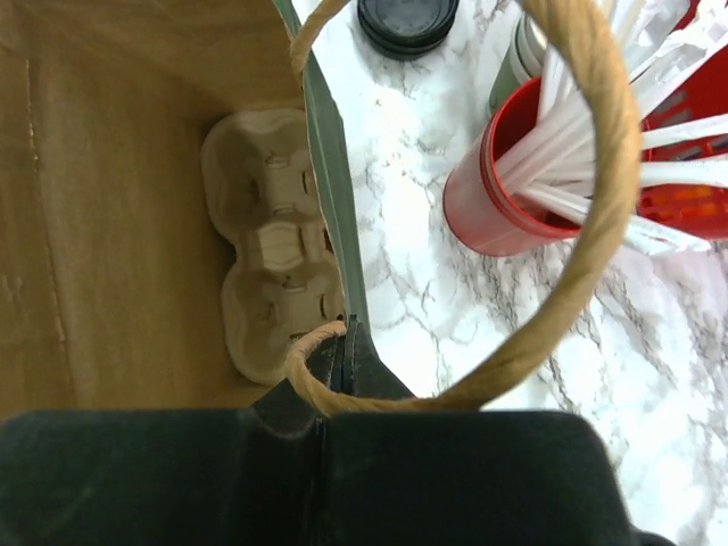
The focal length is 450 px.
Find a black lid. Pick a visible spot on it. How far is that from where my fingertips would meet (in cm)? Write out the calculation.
Where the fingertips would meet: at (348, 334), depth ≈ 14.9 cm
Black lid: at (405, 29), depth ≈ 40.1 cm
Ahead = object depth − fingertip depth = 40.1 − 14.9 = 25.2 cm
Right of the fingertips ≈ 4.1 cm
Down from the fingertips ≈ -24.2 cm
Distance = √(ahead² + right² + down²) = √(25.2² + 4.1² + (-24.2)²) = 35.2 cm
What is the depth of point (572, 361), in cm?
42.4
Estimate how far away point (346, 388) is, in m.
0.093
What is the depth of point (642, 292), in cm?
42.9
